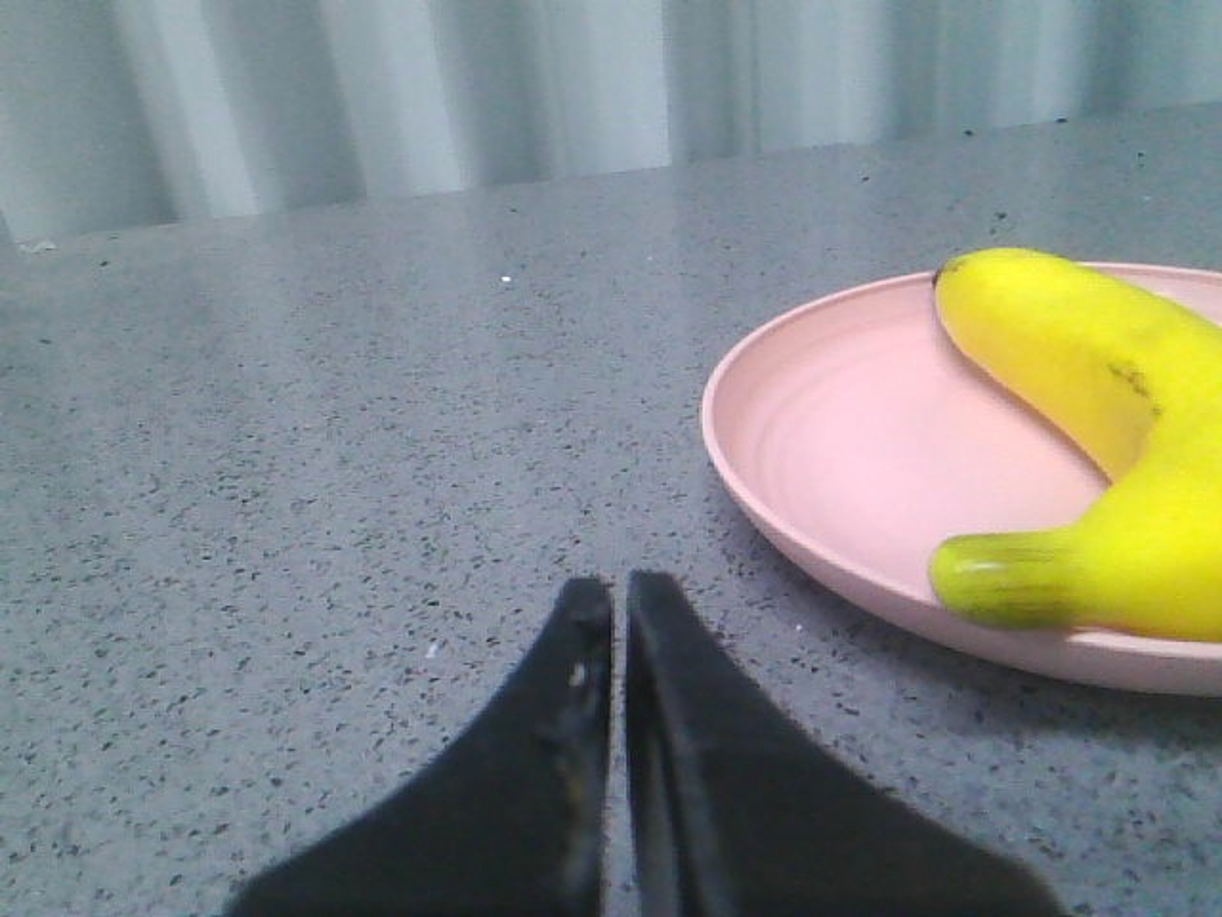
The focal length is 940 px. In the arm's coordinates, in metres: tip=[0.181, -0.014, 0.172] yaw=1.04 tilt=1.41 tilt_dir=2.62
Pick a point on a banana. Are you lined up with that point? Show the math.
Banana: at (1110, 358)
Going straight down, the gripper lands: below the image
Error right in the image ~ 0.127 m
Error up in the image ~ 0.131 m
Image right, in the arm's axes = (cos(yaw), sin(yaw)) = (cos(1.04), sin(1.04)) = (0.506, 0.862)
Image up, in the arm's axes = (-sin(yaw), cos(yaw)) = (-0.862, 0.506)
Move = error right * image right + error up * image up = 0.127 * (0.506, 0.862) + 0.131 * (-0.862, 0.506) = (-0.049, 0.176) m
New position = tip + move = (0.181, -0.014) + (-0.049, 0.176) = (0.132, 0.162) m
Distance to move = sqrt((-0.049)**2 + 0.176**2) = 0.183 m
Lined up (within 0.02 m)? 0.183 >= 0.02, so no
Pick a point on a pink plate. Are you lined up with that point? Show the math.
Pink plate: at (860, 440)
Going straight down, the gripper lands: below the image
Error right in the image ~ 0.075 m
Error up in the image ~ 0.162 m
Image right, in the arm's axes = (cos(yaw), sin(yaw)) = (cos(1.04), sin(1.04)) = (0.506, 0.862)
Image up, in the arm's axes = (-sin(yaw), cos(yaw)) = (-0.862, 0.506)
Move = error right * image right + error up * image up = 0.075 * (0.506, 0.862) + 0.162 * (-0.862, 0.506) = (-0.102, 0.147) m
New position = tip + move = (0.181, -0.014) + (-0.102, 0.147) = (0.079, 0.133) m
Distance to move = sqrt((-0.102)**2 + 0.147**2) = 0.179 m
Lined up (within 0.02 m)? 0.179 >= 0.02, so no
